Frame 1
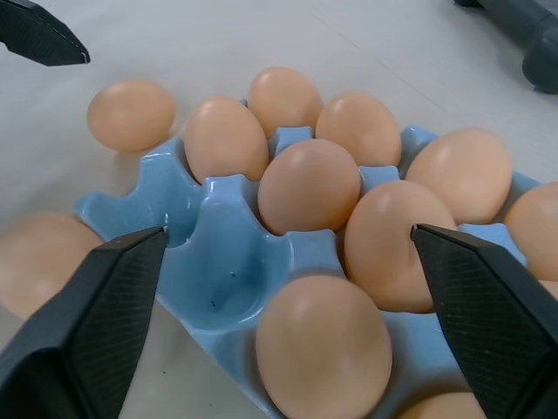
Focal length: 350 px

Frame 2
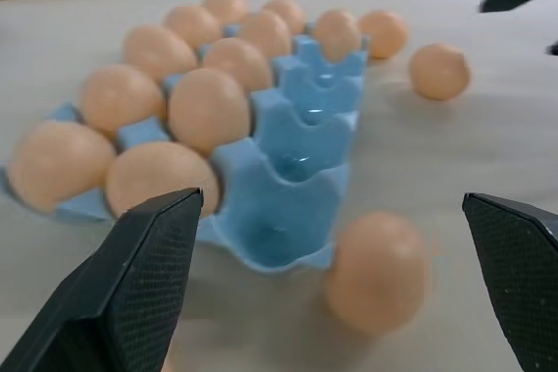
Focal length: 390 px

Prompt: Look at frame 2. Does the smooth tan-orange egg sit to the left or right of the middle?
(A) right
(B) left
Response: (A) right

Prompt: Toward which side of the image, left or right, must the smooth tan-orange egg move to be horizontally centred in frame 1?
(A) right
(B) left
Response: (A) right

